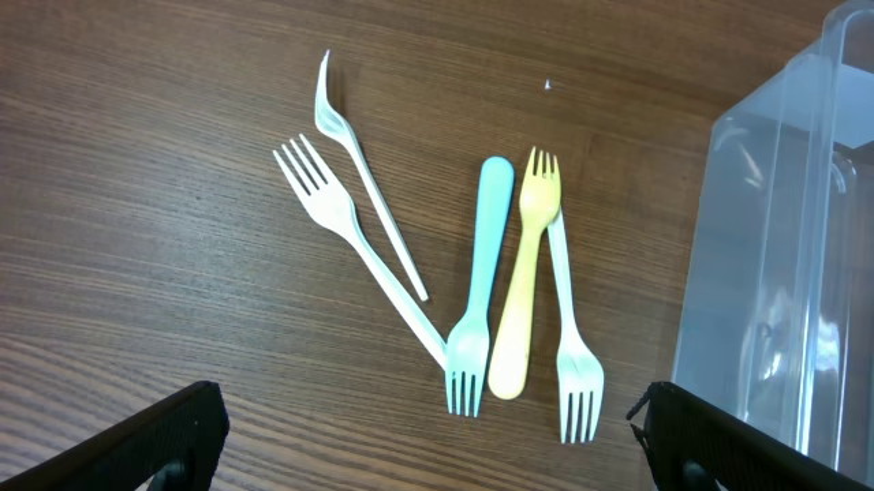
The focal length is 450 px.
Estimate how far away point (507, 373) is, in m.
0.26
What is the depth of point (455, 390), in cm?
25.7
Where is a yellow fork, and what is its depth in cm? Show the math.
Position in the image: (541, 184)
Opposite edges: (504, 399), (548, 154)
Apparent size = sqrt((548 - 504)^2 + (399 - 154)^2) = 249 px
Physical size ≈ 15.8 cm
Depth = focal length * physical size / apparent size = 450 * 15.8 / 249 = 28.6 cm
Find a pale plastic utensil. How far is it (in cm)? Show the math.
Position in the image: (469, 336)
Opposite edges: (457, 414), (496, 158)
Apparent size = sqrt((496 - 457)^2 + (414 - 158)^2) = 259 px
Physical size ≈ 15.8 cm
Depth = focal length * physical size / apparent size = 450 * 15.8 / 259 = 27.5 cm
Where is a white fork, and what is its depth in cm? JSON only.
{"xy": [581, 370], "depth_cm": 26.1}
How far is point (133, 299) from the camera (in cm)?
25.0
